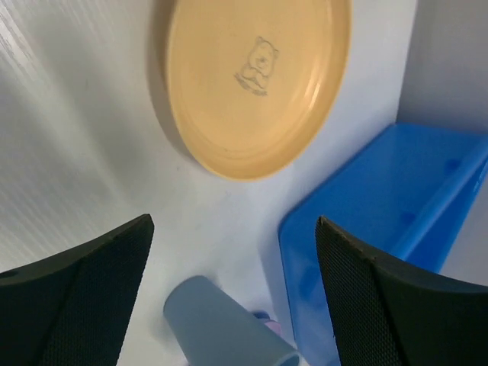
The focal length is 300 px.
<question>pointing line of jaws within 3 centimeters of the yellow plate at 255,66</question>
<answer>Yep.</answer>
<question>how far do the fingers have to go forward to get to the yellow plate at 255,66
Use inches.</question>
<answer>6.1 inches.</answer>
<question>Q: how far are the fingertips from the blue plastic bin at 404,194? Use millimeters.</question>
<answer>284 millimeters.</answer>
